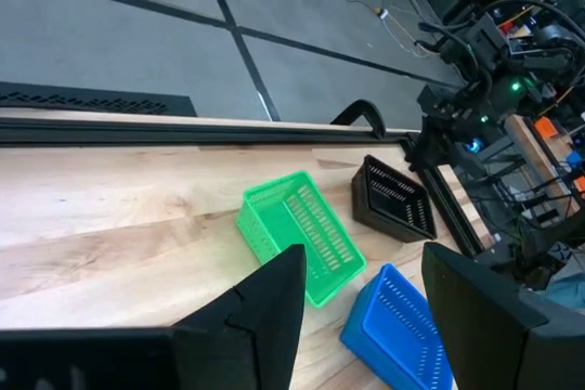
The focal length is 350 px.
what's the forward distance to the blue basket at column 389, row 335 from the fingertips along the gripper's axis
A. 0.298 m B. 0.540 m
A.
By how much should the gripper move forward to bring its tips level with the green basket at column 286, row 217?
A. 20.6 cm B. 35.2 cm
B.
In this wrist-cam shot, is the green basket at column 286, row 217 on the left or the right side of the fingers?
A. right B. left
B.
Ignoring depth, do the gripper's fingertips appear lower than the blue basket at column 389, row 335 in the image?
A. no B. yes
A.
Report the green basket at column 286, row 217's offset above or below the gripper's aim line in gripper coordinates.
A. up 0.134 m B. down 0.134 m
B.
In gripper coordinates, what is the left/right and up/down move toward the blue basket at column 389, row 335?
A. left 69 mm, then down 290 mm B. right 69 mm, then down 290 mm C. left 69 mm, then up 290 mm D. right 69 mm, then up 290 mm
B.
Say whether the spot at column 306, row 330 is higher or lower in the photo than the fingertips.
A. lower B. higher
A.
